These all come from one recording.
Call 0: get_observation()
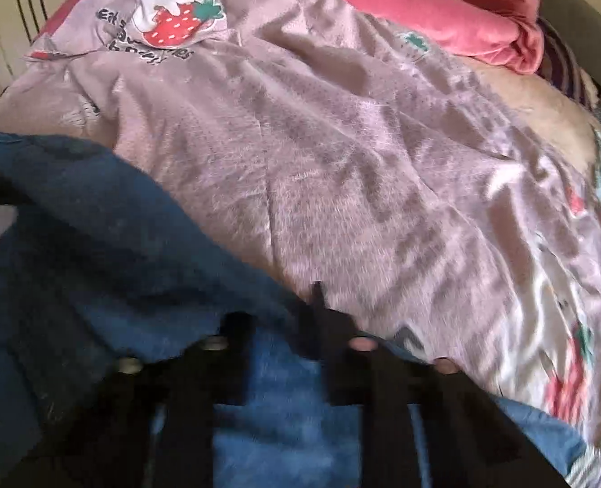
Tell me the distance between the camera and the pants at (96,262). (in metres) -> 0.098 metres.
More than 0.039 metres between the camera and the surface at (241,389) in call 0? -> Yes.
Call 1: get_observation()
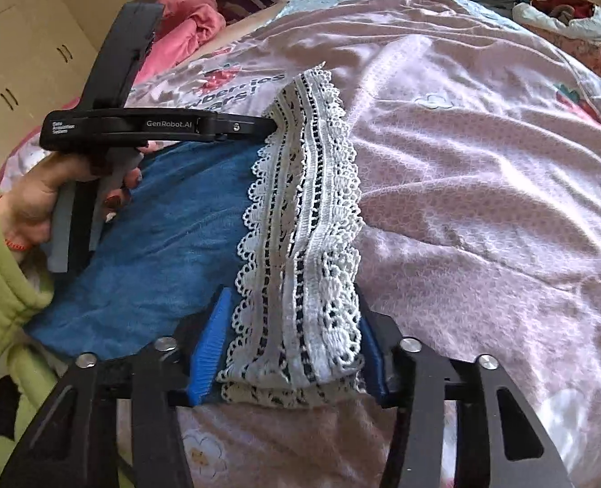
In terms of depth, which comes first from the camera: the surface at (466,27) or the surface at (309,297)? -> The surface at (309,297).
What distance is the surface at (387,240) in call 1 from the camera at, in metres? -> 0.122 metres.
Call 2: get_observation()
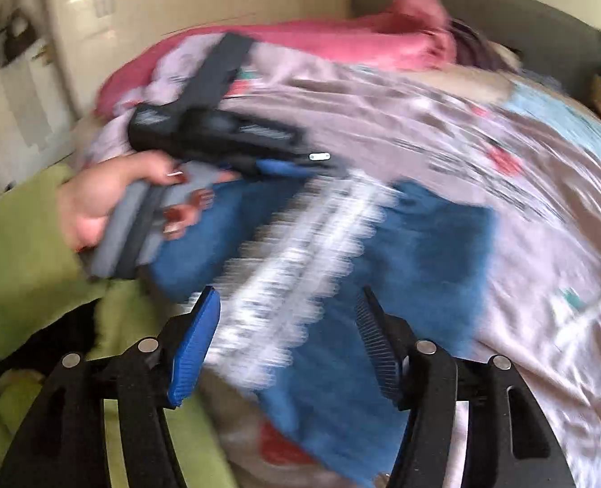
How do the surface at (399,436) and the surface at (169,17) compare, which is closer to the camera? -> The surface at (399,436).
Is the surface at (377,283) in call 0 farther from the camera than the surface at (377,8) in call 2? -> No.
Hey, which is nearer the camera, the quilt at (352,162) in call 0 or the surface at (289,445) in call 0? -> The surface at (289,445) in call 0.
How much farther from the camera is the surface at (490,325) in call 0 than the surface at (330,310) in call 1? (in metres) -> 0.034 metres.
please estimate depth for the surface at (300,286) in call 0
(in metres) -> 0.139 metres.
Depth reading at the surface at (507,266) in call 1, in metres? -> 0.096 metres.
